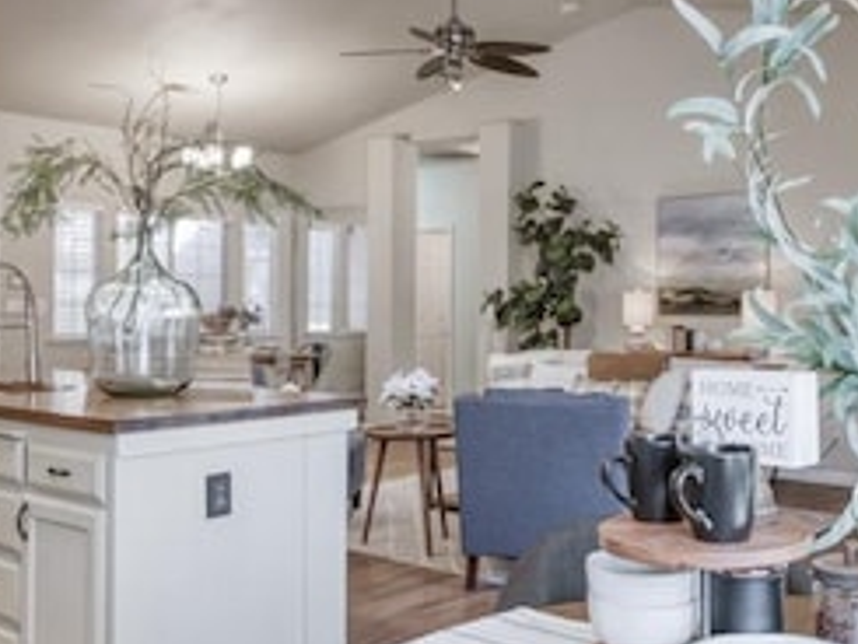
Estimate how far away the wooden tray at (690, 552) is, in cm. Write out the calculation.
Opposite edges: (598, 547), (816, 538)
True size ≈ 23.4 cm
Apparent size = sqrt((816 - 598)^2 + (547 - 538)^2) = 218 px
Focal length ≈ 1070 px
Depth = focal length * true size / apparent size = 1070 * 23.4 / 218 = 114.9 cm
